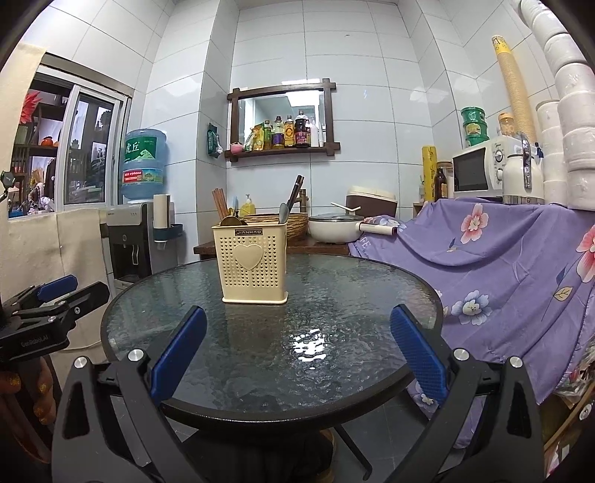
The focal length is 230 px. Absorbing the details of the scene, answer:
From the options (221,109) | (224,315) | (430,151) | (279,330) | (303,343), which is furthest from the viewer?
(221,109)

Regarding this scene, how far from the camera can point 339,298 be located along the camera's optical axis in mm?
460

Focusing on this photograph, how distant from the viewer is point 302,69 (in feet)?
4.430

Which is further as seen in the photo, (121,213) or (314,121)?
(314,121)

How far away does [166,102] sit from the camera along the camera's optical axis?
110.1 cm

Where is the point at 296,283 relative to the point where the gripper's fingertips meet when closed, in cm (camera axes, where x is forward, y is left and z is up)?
(44.3, 0.4, -7.3)

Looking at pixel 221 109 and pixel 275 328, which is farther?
pixel 221 109

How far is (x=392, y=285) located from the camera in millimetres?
512

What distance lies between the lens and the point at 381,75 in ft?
4.205

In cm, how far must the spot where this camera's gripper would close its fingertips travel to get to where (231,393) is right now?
16.3

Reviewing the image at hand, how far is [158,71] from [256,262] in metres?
1.681

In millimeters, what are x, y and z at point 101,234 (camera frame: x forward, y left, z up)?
(927, 1091, 32)

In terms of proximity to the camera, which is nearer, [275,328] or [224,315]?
[275,328]

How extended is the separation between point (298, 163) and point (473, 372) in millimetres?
1518

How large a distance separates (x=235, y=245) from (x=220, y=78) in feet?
4.920

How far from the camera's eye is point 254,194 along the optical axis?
60.23 inches

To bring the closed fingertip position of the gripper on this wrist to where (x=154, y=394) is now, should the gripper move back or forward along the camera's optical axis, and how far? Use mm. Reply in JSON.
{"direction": "back", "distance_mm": 74}

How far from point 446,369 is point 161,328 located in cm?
40.1

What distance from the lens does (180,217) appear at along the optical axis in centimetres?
118.9

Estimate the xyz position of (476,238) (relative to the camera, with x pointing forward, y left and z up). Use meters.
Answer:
(0.638, -0.641, 0.006)

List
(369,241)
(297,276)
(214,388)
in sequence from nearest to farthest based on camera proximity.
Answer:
(214,388) → (297,276) → (369,241)

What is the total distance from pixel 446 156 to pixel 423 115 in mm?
392

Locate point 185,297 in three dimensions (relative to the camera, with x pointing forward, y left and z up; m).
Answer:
(0.467, 0.255, -0.130)

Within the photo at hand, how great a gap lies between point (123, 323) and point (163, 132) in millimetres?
1266

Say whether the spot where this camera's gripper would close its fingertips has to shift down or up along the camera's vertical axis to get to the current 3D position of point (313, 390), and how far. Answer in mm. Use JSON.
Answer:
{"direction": "down", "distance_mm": 124}

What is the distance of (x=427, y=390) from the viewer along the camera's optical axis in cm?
6.7

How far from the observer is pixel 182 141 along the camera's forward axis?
1124mm
